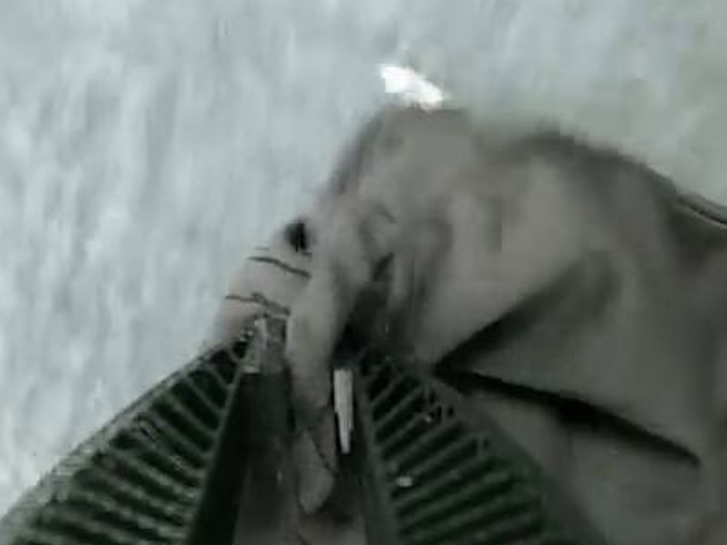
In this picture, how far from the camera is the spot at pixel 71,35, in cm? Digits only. 15.8
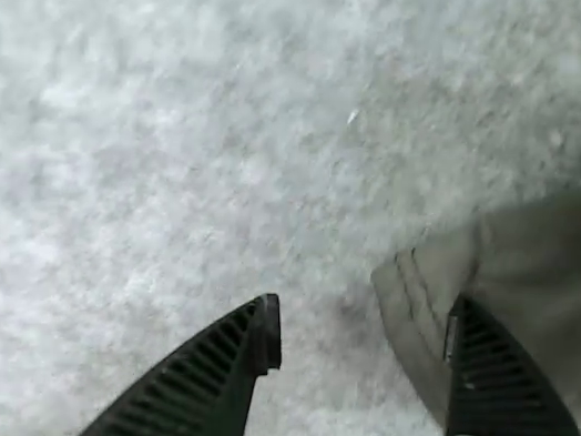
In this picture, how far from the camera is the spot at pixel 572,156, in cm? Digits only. 13.9
